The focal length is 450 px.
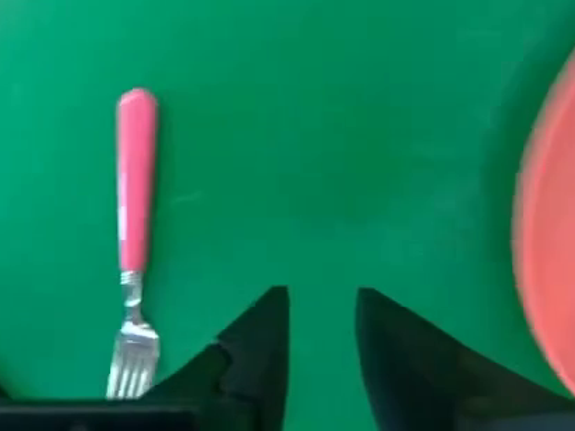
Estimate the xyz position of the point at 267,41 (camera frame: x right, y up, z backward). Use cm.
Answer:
(-1.1, 9.0, -23.6)

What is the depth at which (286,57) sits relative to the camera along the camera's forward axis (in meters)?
0.236

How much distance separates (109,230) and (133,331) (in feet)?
0.213

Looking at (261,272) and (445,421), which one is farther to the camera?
(261,272)

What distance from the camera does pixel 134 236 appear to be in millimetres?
262

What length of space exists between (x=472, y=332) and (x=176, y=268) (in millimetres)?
172

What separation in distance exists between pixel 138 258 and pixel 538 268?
212mm

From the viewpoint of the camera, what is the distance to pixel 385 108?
23.3 cm

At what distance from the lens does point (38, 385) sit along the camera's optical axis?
0.299m

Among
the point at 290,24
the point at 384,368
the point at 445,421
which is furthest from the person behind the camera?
the point at 290,24

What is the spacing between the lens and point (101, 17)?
0.247 meters

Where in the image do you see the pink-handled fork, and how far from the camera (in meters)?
(133, 237), 0.262 meters

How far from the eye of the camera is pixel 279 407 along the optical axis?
0.287 ft

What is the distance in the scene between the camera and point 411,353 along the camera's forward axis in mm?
71

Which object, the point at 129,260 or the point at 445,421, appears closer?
the point at 445,421

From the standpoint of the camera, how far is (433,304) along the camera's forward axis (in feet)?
0.814

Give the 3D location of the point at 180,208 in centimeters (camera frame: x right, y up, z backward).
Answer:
(-6.2, 0.4, -26.1)

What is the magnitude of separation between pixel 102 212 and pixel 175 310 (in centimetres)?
7.3
